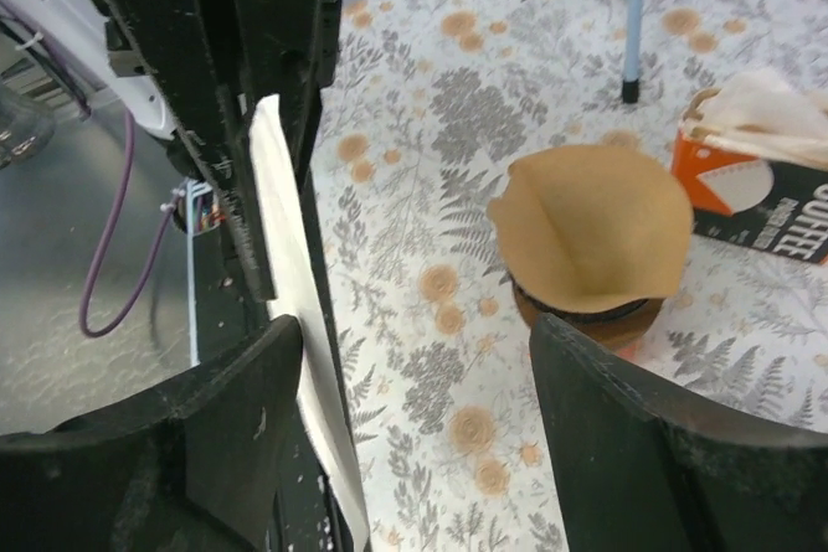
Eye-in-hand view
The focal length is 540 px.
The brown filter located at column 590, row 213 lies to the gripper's right.
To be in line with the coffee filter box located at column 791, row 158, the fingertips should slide 10.4 inches to the right.
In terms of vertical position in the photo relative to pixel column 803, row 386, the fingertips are further up.
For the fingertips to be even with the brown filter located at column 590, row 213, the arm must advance 6.1 inches.
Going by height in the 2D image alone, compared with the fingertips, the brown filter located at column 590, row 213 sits higher.
